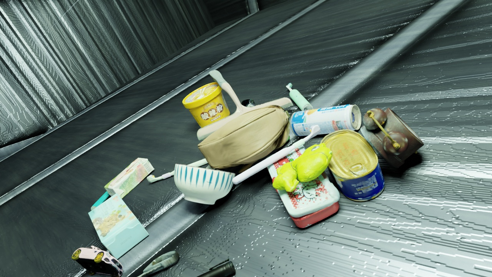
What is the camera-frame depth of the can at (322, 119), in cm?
71.8
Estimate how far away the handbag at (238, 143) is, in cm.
72.1
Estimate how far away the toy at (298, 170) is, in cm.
54.9
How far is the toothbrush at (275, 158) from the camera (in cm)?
64.0
